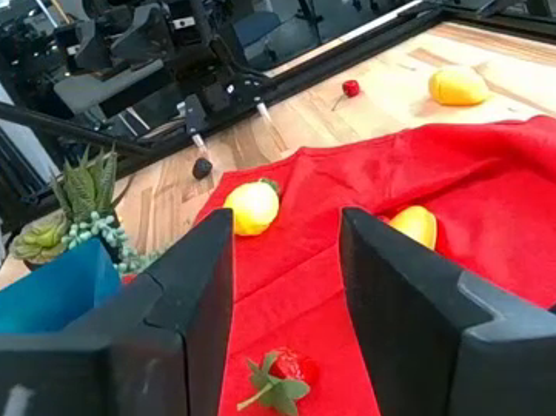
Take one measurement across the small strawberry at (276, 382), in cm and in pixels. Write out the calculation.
Physical span ≈ 3.3 cm
Edge pixels: (251, 376), (308, 390)
Span in the image = √((308 − 251)² + (390 − 376)²) = 59 px
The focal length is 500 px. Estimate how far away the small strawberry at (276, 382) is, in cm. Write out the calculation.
Distance from the camera = focal length × physical span / span in the image = 500 × 3.3 / 59 = 28.0 cm
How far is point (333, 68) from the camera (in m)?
0.775
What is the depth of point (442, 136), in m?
0.450
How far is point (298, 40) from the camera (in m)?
3.584
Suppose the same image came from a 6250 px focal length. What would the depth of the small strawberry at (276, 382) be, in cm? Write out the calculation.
Distance from the camera = focal length × physical span / span in the image = 6250 × 3.3 / 59 = 349.6 cm
